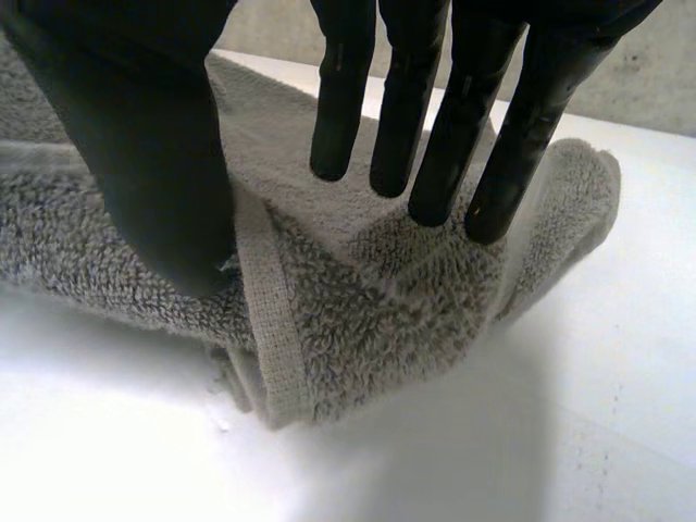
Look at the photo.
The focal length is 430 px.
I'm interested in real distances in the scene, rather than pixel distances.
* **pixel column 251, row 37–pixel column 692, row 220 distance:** 30.5 in.
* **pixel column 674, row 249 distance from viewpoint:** 14.4 in.
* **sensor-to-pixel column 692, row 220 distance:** 15.5 in.
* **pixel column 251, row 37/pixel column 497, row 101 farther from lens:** Pixel column 251, row 37.
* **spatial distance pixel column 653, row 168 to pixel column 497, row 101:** 9.1 in.
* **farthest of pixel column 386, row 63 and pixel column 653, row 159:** Pixel column 386, row 63.
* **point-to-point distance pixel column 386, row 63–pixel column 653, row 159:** 16.2 in.
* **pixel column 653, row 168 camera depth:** 18.3 in.
